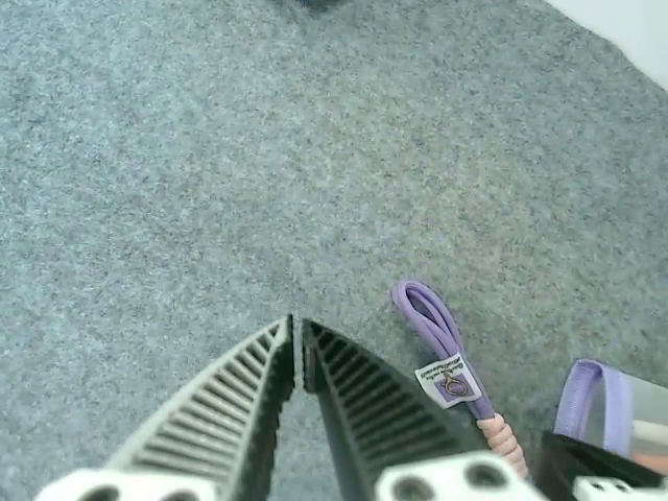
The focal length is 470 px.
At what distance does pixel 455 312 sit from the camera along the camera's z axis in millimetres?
306

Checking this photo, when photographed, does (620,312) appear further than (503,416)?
Yes

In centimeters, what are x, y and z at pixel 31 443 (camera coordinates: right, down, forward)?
(-16.2, 10.3, 25.4)

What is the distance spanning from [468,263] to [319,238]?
0.102 meters

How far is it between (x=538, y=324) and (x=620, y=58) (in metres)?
0.248

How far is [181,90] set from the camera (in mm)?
333

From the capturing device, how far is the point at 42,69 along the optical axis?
1.067 feet

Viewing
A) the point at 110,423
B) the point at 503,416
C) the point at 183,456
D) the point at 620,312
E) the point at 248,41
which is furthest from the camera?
the point at 248,41

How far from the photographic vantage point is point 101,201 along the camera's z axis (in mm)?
301

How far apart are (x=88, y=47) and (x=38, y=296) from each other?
181 mm

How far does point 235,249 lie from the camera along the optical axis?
0.301 m

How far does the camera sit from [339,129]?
338 mm

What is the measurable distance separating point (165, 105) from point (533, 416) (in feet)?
1.037

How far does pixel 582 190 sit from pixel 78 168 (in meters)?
0.351

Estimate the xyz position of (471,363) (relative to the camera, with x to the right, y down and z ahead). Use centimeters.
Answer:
(8.7, 7.1, 29.7)

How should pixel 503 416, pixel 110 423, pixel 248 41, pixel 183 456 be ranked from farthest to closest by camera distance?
pixel 248 41 → pixel 503 416 → pixel 110 423 → pixel 183 456

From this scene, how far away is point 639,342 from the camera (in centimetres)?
31.6

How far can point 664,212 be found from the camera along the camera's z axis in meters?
0.351

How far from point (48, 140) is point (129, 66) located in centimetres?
7.6

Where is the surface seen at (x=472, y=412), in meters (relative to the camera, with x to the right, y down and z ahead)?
(0.084, 0.097, 0.284)

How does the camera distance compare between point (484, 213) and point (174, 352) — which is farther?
point (484, 213)

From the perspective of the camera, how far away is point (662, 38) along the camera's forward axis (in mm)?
371

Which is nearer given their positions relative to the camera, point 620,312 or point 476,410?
point 476,410
